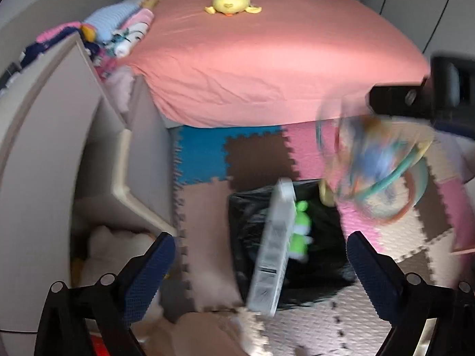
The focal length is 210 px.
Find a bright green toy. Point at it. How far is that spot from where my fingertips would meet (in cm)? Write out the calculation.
Where the fingertips would meet: at (261, 237), depth ≈ 13.1 cm
Bright green toy: at (300, 229), depth ≈ 71.4 cm
Forward = object depth - fingertip depth = 71.4 - 13.1 = 58.3 cm
Right of the fingertips ≈ 13.6 cm
Down from the fingertips ≈ 13.1 cm
Straight-line distance = √(forward² + right² + down²) = √(58.3² + 13.6² + 13.1²) = 61.3 cm
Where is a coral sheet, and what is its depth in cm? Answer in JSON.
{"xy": [268, 62], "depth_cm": 69.3}
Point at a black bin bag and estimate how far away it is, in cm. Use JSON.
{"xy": [247, 212], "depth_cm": 69.7}
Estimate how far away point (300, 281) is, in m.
0.638
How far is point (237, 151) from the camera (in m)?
0.967
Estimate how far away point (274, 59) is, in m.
0.689
